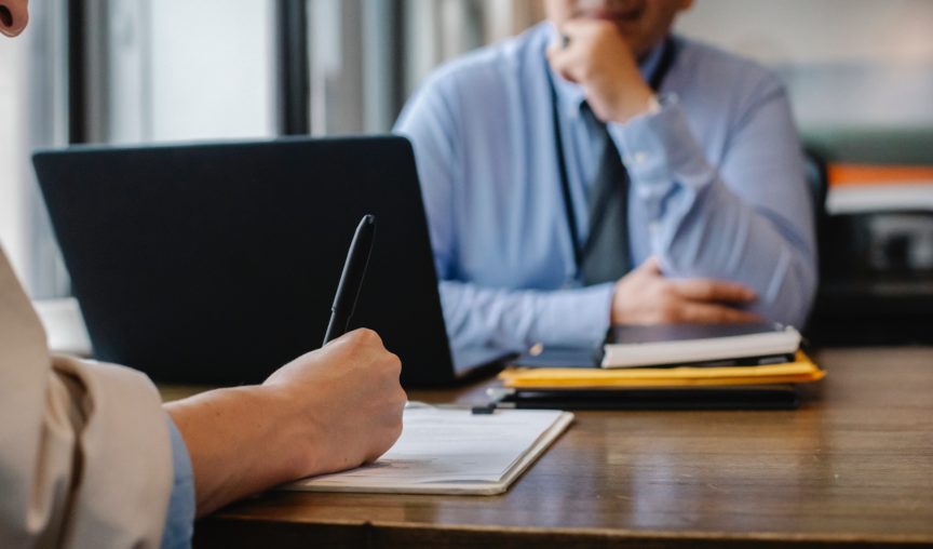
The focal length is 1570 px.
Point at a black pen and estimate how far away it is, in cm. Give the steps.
Pixel: (351, 278)
Endpoints: (326, 344), (370, 214)
Size in the image = sqrt((370 - 326)**2 + (344 - 214)**2) = 137 px
True size ~ 9.8 cm
Depth = focal length * true size / size in the image = 1570 * 9.8 / 137 = 112.3 cm
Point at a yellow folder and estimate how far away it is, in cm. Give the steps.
Pixel: (658, 377)
Endpoints: (499, 377), (823, 371)
Size in the image = sqrt((823 - 499)**2 + (377 - 371)**2) = 324 px
True size ~ 26.6 cm
Depth = focal length * true size / size in the image = 1570 * 26.6 / 324 = 128.9 cm
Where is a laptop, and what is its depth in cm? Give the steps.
Pixel: (244, 253)
Endpoints: (56, 230), (500, 353)
Size in the image = sqrt((500 - 56)**2 + (353 - 230)**2) = 461 px
True size ~ 39.2 cm
Depth = focal length * true size / size in the image = 1570 * 39.2 / 461 = 133.5 cm
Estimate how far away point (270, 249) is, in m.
1.318
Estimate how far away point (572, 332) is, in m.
1.752
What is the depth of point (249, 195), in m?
1.311
